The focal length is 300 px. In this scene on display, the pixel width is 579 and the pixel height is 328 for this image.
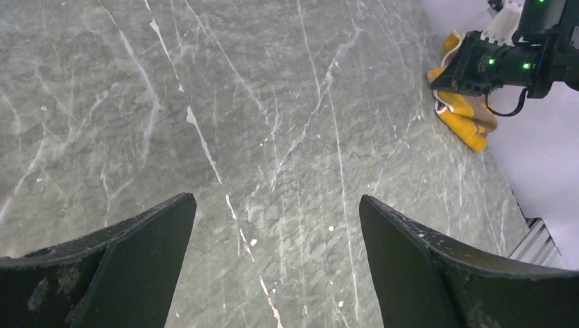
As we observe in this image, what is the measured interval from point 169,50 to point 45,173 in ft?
0.613

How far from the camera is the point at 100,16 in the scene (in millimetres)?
331

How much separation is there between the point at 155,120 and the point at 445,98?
20.41 inches

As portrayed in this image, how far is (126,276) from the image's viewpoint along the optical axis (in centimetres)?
8.7

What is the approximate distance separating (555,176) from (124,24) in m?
0.828

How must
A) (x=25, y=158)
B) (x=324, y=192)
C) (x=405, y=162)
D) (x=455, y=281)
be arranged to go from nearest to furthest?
(x=455, y=281)
(x=25, y=158)
(x=324, y=192)
(x=405, y=162)

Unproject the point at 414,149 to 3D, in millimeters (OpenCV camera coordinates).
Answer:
(220, -26, 528)

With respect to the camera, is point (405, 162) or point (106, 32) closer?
point (106, 32)

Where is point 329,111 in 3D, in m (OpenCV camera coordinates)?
(0.060, -0.079, 0.455)

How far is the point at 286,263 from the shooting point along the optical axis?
1.174ft

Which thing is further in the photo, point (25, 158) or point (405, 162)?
point (405, 162)

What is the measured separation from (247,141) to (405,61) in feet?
1.282

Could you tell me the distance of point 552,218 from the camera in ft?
2.158

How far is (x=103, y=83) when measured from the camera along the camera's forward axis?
31.4 centimetres

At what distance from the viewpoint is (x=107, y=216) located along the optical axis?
0.932 feet

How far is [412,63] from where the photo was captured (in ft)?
1.959

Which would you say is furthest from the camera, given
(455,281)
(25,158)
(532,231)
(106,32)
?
(532,231)

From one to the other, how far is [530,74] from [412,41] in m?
0.258

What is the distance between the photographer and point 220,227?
0.333 meters

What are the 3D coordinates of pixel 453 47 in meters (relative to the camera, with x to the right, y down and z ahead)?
(0.364, -0.259, 0.661)

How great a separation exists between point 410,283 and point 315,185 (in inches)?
12.63

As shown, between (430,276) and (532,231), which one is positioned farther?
(532,231)

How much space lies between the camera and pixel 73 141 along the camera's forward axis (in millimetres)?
287
